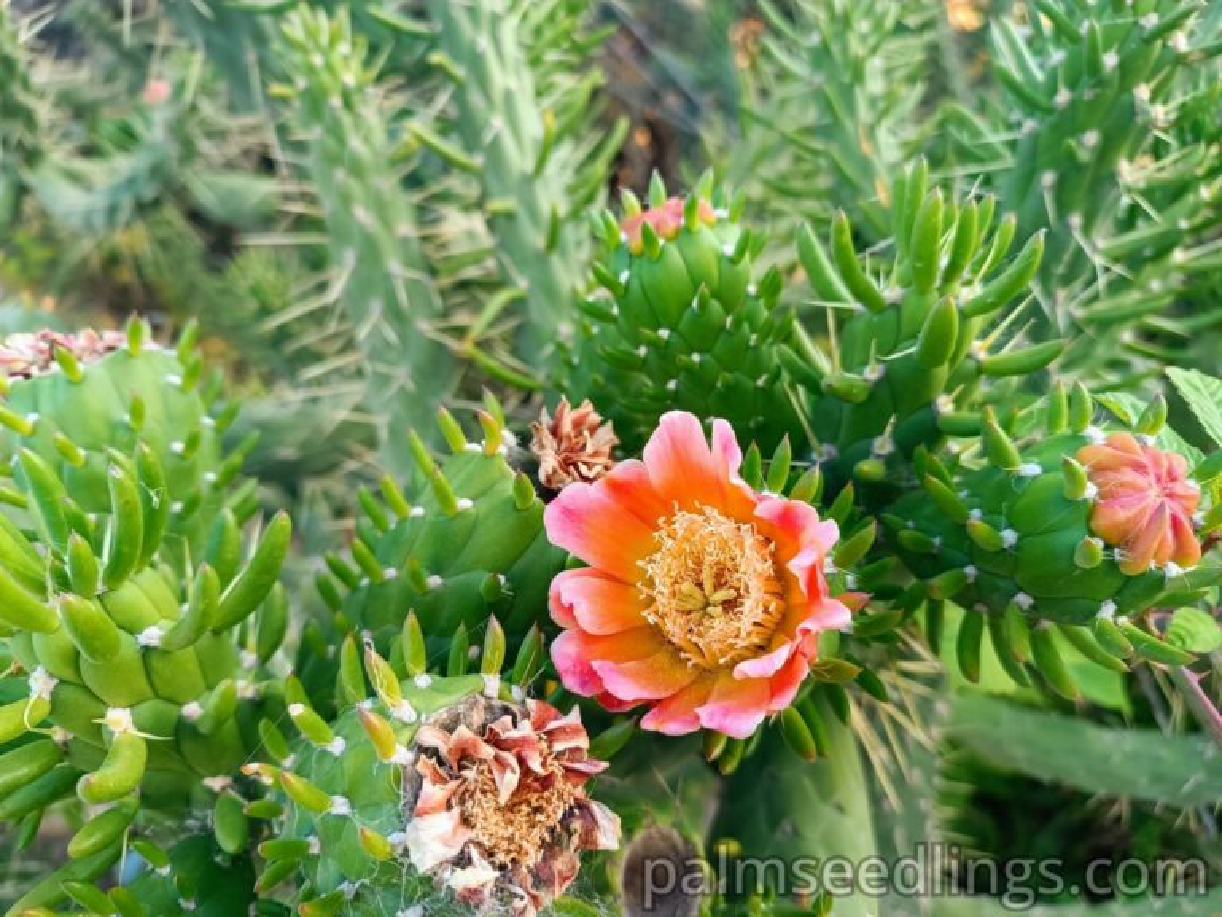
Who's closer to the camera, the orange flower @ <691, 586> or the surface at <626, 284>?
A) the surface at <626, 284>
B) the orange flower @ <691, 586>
B)

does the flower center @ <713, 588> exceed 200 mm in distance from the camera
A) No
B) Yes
B)

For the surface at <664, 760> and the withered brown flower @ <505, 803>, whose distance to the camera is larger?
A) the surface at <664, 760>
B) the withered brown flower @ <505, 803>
A)

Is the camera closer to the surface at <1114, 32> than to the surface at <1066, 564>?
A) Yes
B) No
B)

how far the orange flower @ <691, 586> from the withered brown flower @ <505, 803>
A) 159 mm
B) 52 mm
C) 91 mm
B)

